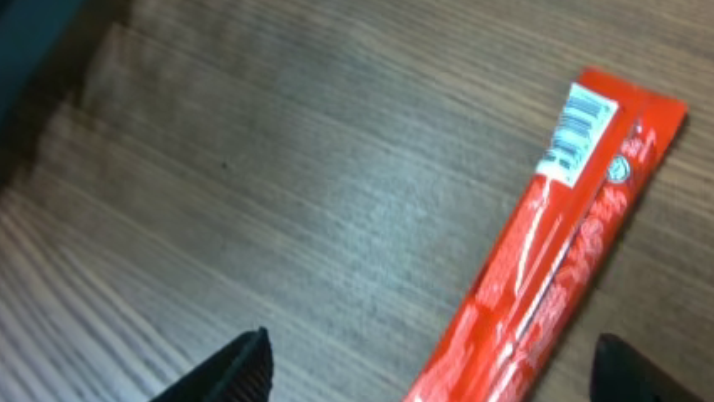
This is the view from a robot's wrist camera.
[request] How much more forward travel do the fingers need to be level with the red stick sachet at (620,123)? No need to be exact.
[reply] 0.09 m.
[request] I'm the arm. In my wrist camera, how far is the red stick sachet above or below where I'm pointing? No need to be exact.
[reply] 0.01 m up.
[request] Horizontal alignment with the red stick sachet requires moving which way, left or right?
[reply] Right.
